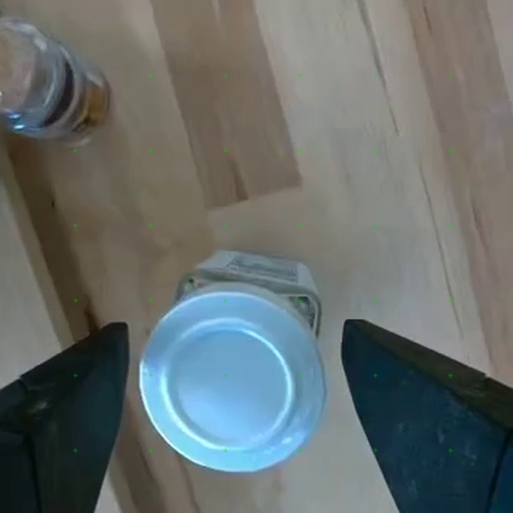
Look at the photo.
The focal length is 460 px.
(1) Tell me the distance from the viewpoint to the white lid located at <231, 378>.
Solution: 10.6cm
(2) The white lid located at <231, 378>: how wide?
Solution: 4.3cm
